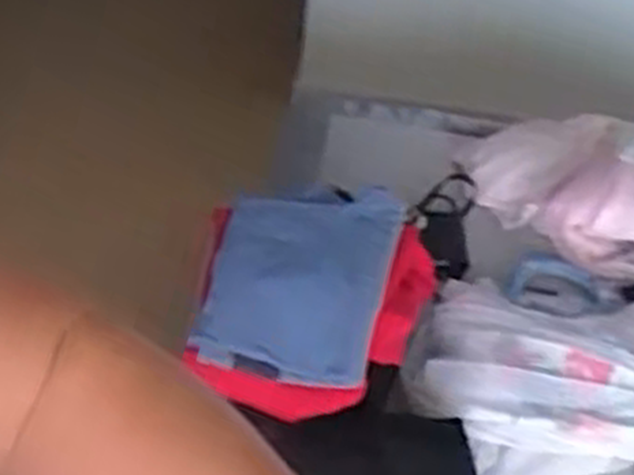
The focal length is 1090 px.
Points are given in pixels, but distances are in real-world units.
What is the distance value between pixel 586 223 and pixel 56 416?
45.78 inches

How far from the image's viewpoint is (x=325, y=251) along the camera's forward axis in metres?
1.267

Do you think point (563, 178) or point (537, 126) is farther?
point (537, 126)

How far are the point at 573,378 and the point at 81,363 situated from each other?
3.115 ft

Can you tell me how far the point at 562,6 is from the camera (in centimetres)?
255.0

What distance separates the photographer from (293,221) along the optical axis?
1.300 metres

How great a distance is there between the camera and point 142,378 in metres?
0.389

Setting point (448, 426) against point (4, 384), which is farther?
point (448, 426)

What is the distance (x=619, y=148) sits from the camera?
1.601 m

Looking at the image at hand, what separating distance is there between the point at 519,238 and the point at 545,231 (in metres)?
0.060

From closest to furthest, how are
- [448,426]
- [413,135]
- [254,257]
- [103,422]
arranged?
[103,422], [448,426], [254,257], [413,135]

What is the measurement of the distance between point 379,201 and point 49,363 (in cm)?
89.3

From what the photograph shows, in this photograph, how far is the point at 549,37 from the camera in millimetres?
2702

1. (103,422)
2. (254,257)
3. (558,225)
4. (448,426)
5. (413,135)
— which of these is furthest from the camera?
(413,135)

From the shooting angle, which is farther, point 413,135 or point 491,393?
point 413,135

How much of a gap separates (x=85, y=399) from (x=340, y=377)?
2.630 ft

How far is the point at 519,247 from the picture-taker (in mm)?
1534

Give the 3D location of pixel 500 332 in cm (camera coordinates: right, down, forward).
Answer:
(21.8, 11.3, 129.4)

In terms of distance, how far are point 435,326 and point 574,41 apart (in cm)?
155.8

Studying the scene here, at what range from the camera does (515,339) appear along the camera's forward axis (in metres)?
1.275

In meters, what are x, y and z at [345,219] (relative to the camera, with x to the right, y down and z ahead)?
(0.033, -0.021, 1.273)

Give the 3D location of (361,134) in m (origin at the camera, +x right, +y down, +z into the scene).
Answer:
(0.071, -0.166, 1.769)

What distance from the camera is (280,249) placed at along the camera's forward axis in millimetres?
1296
